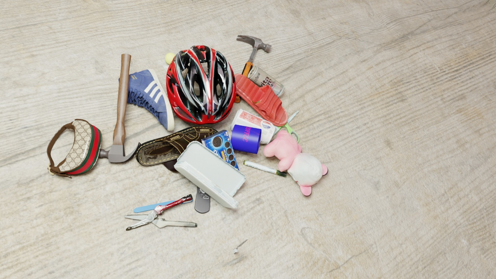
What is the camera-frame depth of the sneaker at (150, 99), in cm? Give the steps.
Opposite edges: (139, 71), (169, 131)
Real span across the line of sight ≈ 20.7 cm
Span in the image = √((169 - 139)² + (131 - 71)²) = 67 px
Focal length ≈ 360 px
Depth = focal length × real span / span in the image = 360 × 20.7 / 67 = 111.2 cm
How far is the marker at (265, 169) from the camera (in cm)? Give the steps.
Opposite edges: (243, 161), (286, 175)
Real span across the line of sight ≈ 14.7 cm
Span in the image = √((286 - 243)² + (175 - 161)²) = 45 px
Depth = focal length × real span / span in the image = 360 × 14.7 / 45 = 117.6 cm
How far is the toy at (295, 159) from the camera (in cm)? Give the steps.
Opposite edges: (271, 141), (316, 183)
Real span across the line of sight ≈ 19.9 cm
Span in the image = √((316 - 271)² + (183 - 141)²) = 62 px
Depth = focal length × real span / span in the image = 360 × 19.9 / 62 = 115.5 cm
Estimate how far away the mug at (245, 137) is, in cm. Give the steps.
Opposite edges: (231, 136), (260, 141)
Real span across the line of sight ≈ 9.3 cm
Span in the image = √((260 - 231)² + (141 - 136)²) = 29 px
Depth = focal length × real span / span in the image = 360 × 9.3 / 29 = 115.4 cm
